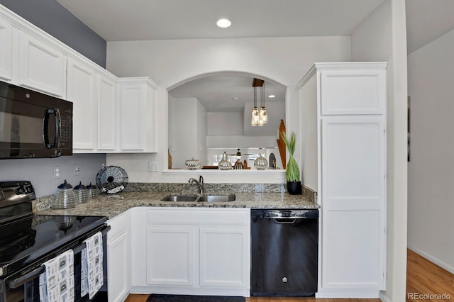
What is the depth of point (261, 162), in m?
2.967
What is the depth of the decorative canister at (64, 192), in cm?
213.1
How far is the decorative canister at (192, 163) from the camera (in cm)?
304.3
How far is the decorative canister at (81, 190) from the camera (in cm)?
236.9
